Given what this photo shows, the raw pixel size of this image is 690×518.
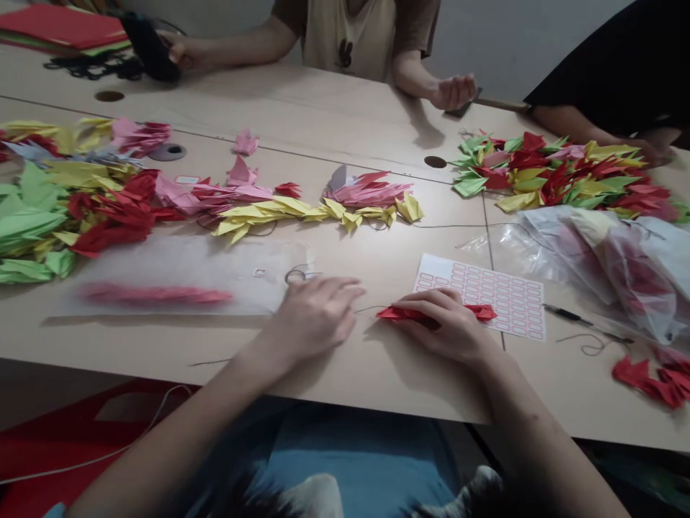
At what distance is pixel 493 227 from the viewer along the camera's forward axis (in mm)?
419

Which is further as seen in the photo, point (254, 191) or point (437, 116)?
point (437, 116)

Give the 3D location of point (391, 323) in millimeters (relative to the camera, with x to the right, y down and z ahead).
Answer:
(60, 109, 289)

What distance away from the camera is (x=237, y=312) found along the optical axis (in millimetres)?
273

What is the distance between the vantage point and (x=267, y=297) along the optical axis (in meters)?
0.292

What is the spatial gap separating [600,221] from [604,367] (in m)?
0.326

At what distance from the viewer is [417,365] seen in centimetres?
27.5

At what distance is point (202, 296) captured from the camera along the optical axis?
0.272 metres

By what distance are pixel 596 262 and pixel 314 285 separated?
487 mm

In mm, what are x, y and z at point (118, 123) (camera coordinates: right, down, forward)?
(-403, -318, 414)

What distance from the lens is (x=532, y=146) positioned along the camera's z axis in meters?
0.488

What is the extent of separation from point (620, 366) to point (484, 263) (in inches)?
10.01

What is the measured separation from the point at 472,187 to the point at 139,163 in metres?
0.579

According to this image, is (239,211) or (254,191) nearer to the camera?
(239,211)

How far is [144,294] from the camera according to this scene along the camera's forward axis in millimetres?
266

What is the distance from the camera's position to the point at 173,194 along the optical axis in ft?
1.115

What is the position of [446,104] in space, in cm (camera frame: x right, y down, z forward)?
(23.0, -46.1, 51.1)

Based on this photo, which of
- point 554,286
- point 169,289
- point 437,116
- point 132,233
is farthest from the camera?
point 437,116

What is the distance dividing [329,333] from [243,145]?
1.513 ft

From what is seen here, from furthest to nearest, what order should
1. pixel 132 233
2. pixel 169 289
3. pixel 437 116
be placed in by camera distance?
pixel 437 116
pixel 132 233
pixel 169 289

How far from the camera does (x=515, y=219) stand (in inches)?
17.18

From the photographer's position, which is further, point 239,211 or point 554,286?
point 554,286

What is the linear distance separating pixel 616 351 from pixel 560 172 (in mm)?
437
